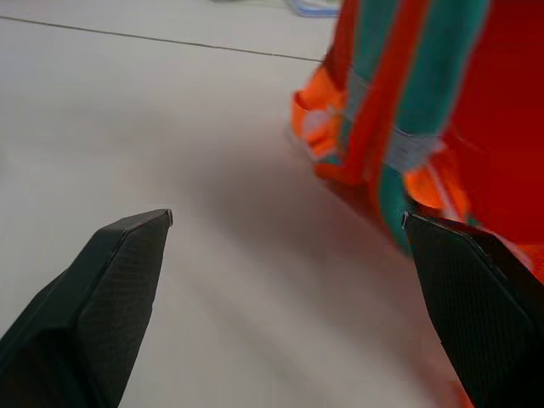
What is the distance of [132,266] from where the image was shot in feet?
0.24

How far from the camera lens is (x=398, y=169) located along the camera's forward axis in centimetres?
15.8

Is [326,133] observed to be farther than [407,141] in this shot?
Yes

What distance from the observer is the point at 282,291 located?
17.8 cm

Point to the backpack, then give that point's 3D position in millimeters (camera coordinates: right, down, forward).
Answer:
(426, 110), at (63, -37, 131)

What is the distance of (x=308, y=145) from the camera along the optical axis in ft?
0.74

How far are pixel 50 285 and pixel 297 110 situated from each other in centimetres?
19.4

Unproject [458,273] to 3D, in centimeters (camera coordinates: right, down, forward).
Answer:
(4.2, 1.5, 7.3)

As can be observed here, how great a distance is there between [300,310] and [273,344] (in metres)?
0.02

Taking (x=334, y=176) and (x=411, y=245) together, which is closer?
(x=411, y=245)

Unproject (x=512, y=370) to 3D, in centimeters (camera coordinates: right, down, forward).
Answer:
(4.3, 2.9, 5.8)

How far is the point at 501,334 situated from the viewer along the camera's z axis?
6.0 centimetres

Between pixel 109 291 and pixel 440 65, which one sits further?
pixel 440 65

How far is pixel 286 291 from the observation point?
178 millimetres

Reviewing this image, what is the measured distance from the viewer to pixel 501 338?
6.0 cm

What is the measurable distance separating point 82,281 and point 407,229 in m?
0.09

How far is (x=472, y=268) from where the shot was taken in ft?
0.23
